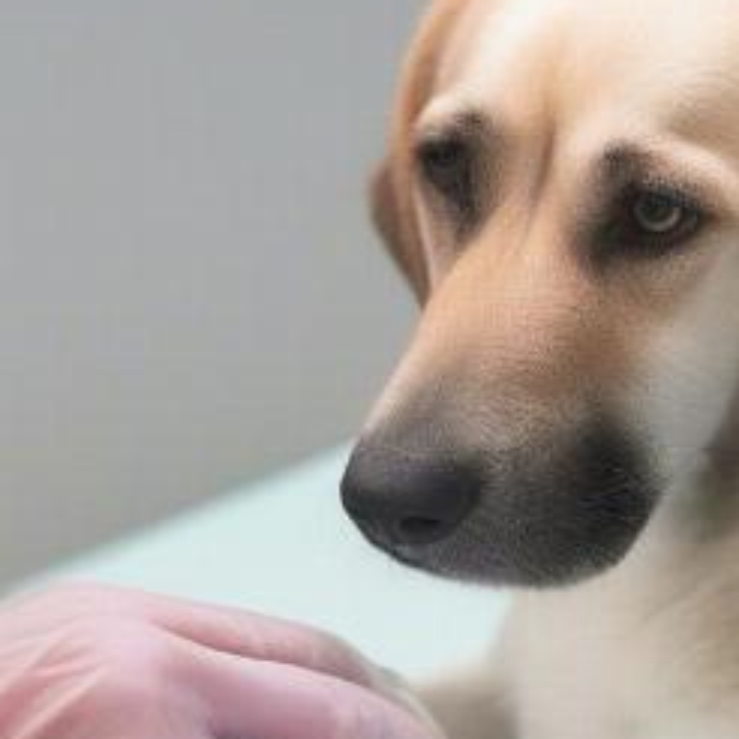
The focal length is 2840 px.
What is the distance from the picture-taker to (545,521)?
0.89 meters

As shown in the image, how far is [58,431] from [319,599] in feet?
3.44

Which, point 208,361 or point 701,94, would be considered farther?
point 208,361

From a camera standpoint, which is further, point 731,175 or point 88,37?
point 88,37

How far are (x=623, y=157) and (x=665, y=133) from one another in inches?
0.6

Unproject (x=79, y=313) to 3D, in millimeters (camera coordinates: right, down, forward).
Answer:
(-233, -44, 2312)

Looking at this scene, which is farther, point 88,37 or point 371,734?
point 88,37

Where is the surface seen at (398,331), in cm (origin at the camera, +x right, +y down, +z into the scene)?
(2, -3, 220)

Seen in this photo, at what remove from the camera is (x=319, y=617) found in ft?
4.18

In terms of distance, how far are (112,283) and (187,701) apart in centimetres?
149

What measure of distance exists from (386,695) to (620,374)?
0.13 m

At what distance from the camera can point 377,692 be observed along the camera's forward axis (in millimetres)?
938

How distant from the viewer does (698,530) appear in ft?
3.27

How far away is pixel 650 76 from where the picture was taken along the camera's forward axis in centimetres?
92

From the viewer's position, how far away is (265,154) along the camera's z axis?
2424 mm

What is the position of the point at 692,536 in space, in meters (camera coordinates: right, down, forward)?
(0.11, 0.06, 1.00)

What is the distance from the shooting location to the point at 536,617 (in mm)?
1049

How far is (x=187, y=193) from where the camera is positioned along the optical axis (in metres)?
2.38

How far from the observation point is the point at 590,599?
3.33ft

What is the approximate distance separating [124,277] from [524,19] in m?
1.42

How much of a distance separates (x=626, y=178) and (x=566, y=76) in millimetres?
39
